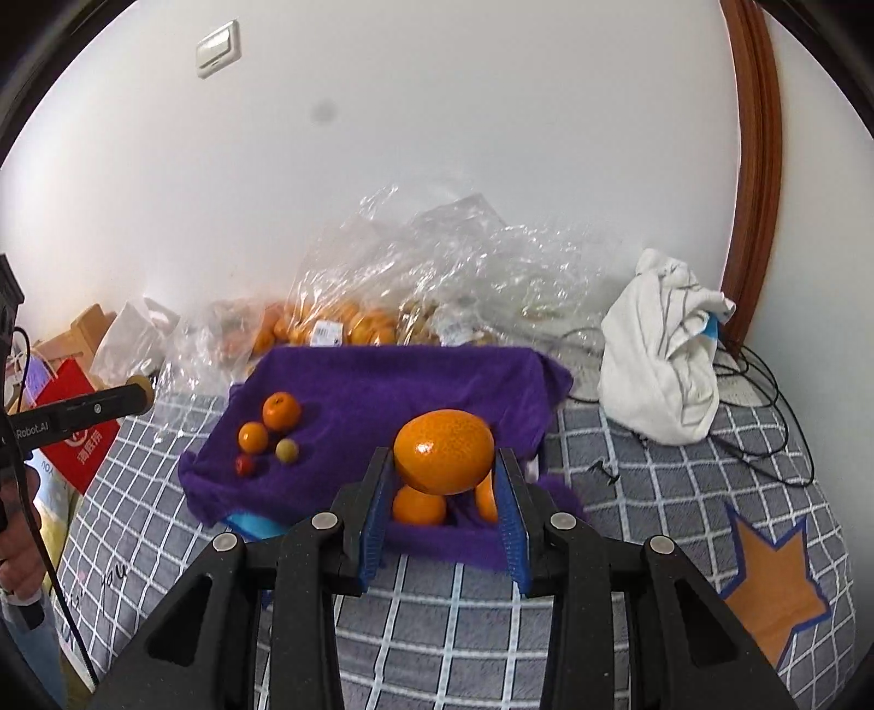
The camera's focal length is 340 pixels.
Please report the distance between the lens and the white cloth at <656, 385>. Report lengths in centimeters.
It's about 24.7 cm away.
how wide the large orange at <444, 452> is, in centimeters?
3.4 cm wide.
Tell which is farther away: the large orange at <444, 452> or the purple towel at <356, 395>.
It's the purple towel.
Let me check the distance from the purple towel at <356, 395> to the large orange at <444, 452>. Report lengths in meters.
About 0.276 m, straight-line.
